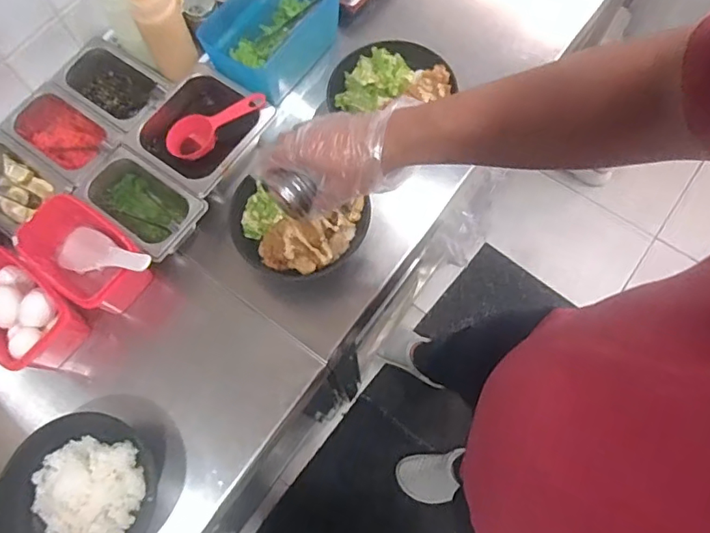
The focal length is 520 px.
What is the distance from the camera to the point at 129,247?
0.655 m

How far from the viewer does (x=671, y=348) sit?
0.874 feet

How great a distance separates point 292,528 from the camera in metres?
1.335

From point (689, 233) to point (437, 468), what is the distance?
988 millimetres

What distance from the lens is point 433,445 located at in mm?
1358

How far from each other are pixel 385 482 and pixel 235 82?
3.427 ft

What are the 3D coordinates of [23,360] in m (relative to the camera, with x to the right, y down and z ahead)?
(-0.406, 0.115, 0.622)

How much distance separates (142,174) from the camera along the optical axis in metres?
0.747

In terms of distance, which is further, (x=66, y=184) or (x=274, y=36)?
(x=274, y=36)

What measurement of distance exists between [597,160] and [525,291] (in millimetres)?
1154

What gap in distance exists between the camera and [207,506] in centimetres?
62.3

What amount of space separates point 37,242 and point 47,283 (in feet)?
0.222

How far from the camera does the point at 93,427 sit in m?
0.617

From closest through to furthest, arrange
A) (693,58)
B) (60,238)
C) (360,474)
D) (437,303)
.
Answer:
(693,58), (60,238), (360,474), (437,303)

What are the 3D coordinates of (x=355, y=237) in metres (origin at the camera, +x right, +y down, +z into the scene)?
(0.000, -0.038, 0.686)

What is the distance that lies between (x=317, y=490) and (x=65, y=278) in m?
0.915

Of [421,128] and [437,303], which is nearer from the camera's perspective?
[421,128]

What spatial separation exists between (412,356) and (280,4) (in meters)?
0.884

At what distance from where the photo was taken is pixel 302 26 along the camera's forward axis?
79.9 centimetres

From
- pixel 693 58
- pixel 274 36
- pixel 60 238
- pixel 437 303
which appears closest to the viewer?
pixel 693 58

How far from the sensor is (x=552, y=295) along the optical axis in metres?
1.520

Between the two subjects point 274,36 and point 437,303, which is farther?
point 437,303

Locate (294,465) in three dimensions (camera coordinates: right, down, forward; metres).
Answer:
(-0.161, 0.526, 1.361)
